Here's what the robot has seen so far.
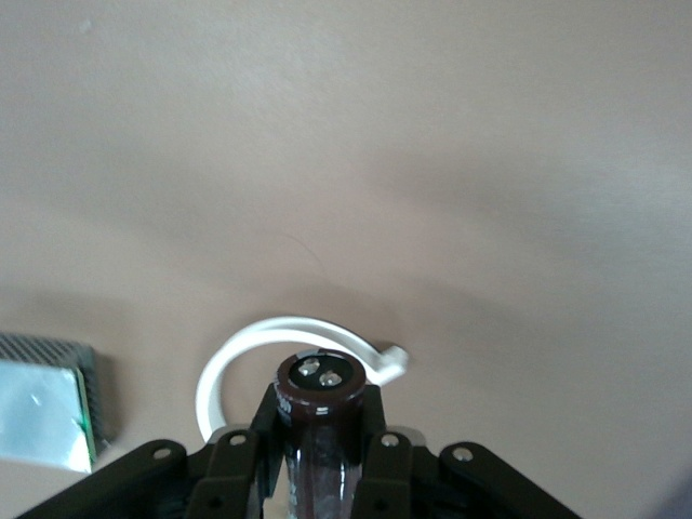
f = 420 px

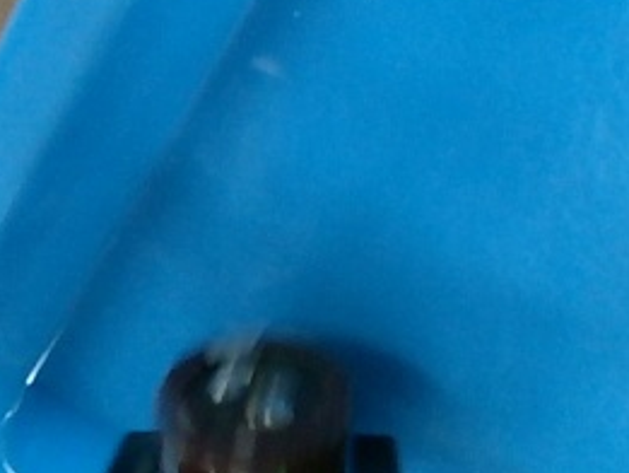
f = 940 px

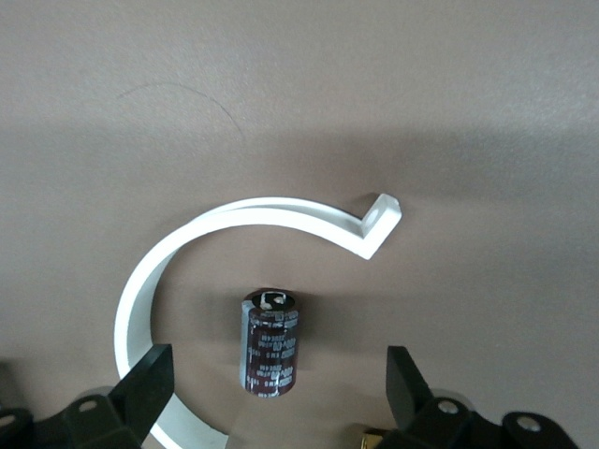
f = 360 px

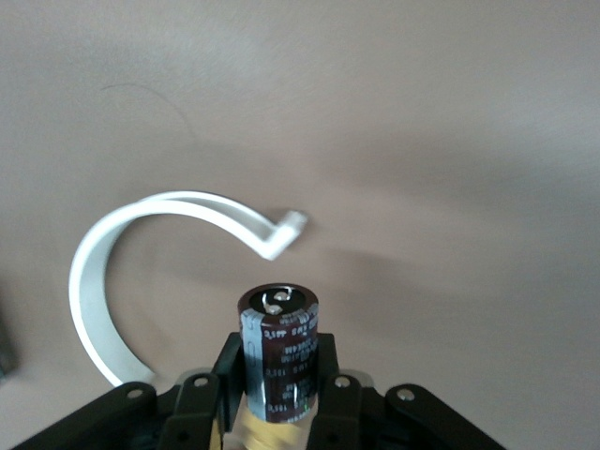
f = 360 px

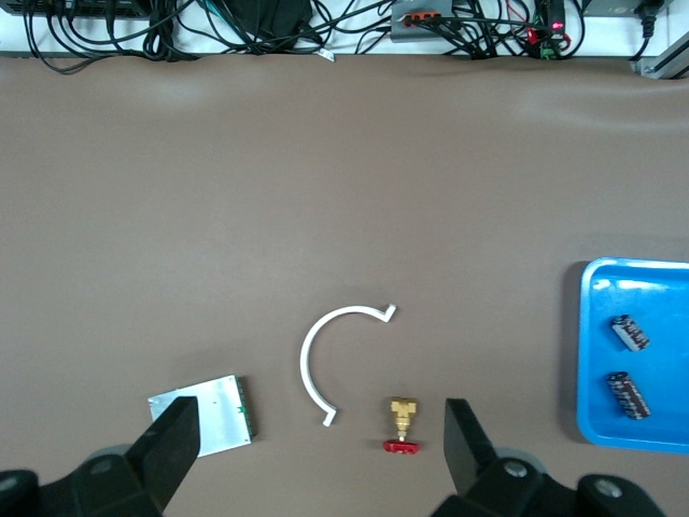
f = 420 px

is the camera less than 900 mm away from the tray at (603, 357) yes
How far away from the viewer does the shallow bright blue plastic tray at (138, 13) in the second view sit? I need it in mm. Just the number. 124
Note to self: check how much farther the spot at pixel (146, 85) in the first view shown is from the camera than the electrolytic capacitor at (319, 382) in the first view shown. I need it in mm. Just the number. 148
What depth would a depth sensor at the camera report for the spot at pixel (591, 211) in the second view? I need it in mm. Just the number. 146
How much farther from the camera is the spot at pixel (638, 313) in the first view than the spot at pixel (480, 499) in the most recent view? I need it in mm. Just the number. 203
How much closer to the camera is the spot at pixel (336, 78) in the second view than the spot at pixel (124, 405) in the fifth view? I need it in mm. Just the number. 486
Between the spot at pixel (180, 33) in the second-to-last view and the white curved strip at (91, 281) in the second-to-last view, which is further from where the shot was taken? white curved strip at (91, 281) in the second-to-last view
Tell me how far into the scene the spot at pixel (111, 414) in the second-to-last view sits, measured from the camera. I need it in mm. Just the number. 99
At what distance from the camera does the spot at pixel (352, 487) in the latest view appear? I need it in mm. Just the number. 608
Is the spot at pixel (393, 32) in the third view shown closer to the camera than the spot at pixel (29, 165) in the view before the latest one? yes
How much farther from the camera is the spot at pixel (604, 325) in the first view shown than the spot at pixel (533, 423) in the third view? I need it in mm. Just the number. 203
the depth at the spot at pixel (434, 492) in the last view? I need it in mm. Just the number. 602
